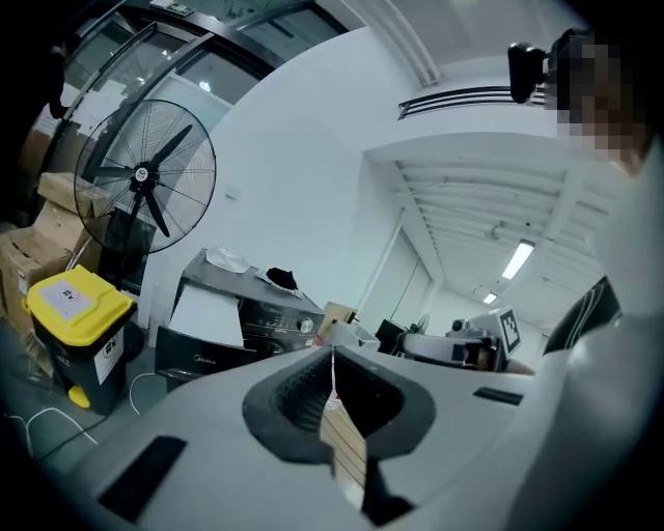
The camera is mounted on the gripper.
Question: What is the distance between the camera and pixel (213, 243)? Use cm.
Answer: The depth is 96.3 cm.

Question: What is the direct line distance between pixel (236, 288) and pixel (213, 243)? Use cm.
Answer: Roughly 73.4 cm in a straight line.

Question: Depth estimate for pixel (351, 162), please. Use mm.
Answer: I'd estimate 1463 mm.

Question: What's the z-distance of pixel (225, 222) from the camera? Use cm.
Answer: I'd estimate 98.2 cm.

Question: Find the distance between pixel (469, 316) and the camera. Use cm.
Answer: 367.2 cm.

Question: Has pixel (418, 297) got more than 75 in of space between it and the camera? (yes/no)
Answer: Yes.

